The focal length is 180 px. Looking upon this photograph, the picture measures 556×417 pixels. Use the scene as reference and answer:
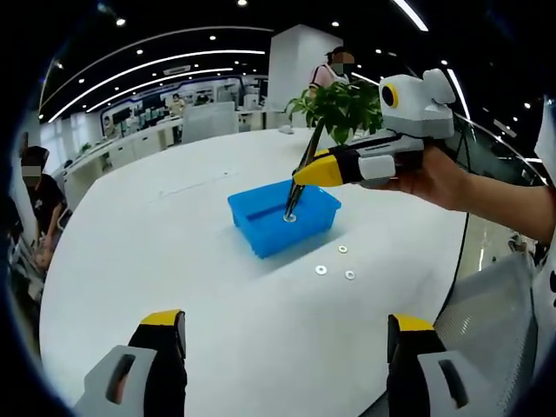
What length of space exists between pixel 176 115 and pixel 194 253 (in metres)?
4.635

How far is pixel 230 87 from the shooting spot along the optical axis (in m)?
4.428

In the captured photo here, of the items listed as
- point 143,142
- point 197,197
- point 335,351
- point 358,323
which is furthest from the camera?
point 143,142

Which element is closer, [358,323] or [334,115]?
[358,323]

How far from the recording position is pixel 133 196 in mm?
414

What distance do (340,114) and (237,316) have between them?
64.8 centimetres

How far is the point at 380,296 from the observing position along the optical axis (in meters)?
0.227

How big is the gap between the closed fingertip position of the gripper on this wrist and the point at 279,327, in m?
0.105

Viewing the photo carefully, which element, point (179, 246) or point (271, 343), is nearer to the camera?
point (271, 343)

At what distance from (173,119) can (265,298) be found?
3.958m

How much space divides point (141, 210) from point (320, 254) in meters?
0.440

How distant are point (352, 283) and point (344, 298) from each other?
0.029 meters

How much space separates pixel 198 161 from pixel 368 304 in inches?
26.61

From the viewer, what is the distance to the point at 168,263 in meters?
0.254

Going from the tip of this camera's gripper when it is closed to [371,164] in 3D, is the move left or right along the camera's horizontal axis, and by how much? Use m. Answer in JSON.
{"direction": "right", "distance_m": 0.070}

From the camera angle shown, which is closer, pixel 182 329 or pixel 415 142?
pixel 182 329

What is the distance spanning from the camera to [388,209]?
0.405m

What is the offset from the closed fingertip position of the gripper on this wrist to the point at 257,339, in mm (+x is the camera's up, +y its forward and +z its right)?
(-78, 66, -38)

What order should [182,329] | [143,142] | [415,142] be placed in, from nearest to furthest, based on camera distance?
[182,329] → [415,142] → [143,142]

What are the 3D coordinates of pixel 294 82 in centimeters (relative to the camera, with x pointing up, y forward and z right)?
(197.7, 204.6, 11.6)

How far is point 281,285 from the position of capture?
243mm

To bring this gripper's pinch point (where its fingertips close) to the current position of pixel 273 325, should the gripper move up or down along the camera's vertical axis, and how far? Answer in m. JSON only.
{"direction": "down", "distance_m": 0.066}

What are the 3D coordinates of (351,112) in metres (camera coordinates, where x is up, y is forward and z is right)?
(0.383, 0.526, 0.225)

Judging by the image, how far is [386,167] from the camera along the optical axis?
138 millimetres

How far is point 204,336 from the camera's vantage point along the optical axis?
6.92 inches

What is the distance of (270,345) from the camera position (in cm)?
17.7

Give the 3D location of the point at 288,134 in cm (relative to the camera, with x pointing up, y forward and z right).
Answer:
(49.6, 94.5, 1.2)
